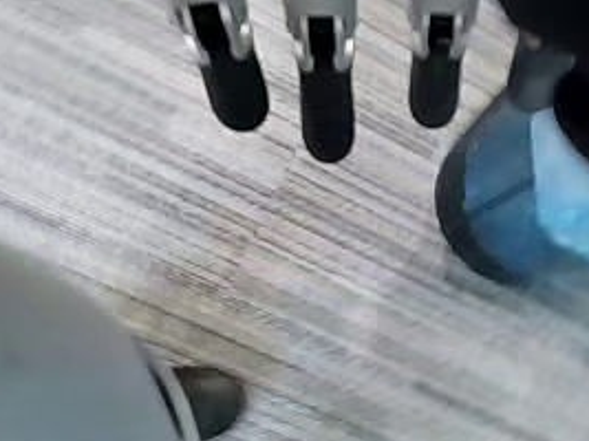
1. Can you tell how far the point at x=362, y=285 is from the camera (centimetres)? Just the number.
60.5
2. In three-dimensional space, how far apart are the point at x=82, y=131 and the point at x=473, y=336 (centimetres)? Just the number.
39.0
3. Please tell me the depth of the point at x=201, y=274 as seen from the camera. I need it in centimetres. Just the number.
58.4
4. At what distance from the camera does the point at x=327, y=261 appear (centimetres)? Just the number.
60.5
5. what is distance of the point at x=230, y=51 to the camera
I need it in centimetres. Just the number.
16.1
